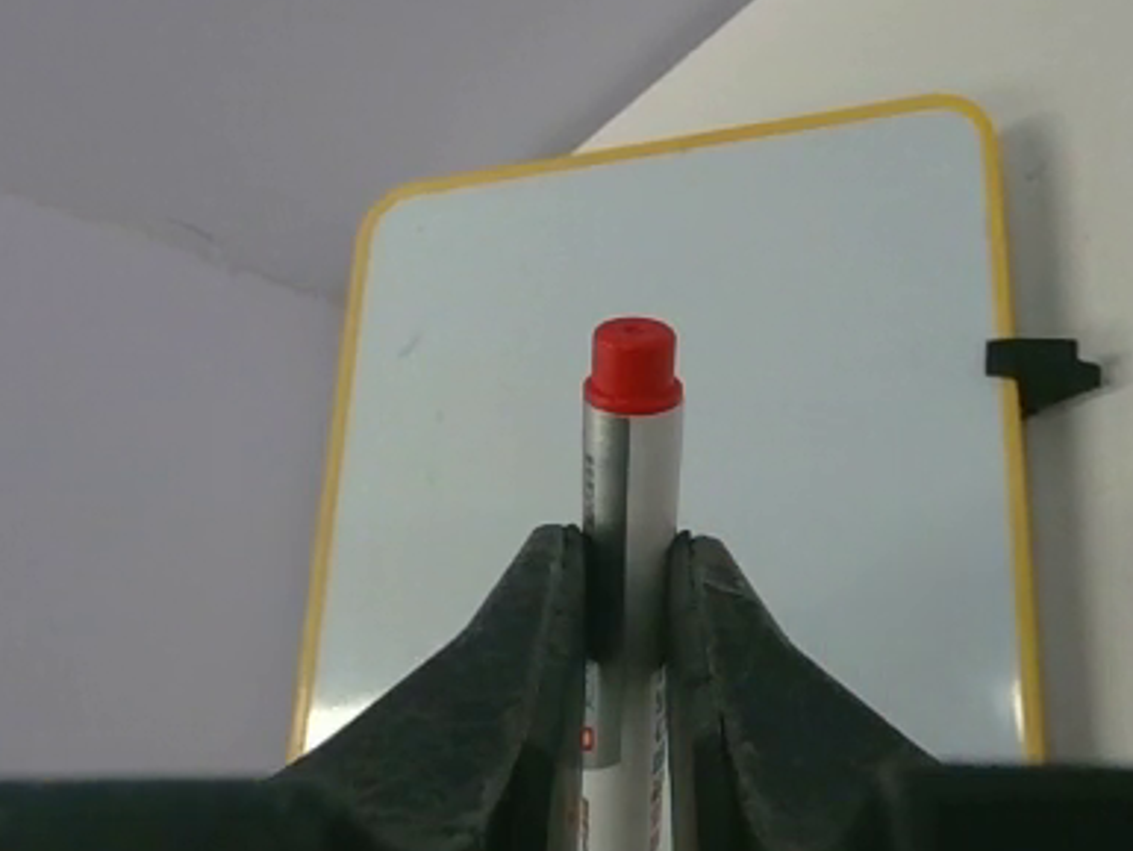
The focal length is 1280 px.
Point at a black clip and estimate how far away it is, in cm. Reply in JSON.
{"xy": [1040, 363], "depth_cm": 44.3}
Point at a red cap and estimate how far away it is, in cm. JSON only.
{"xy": [631, 387], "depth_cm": 13.2}
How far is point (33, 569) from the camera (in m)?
0.824
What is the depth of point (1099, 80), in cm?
49.1
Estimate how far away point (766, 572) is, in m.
0.454
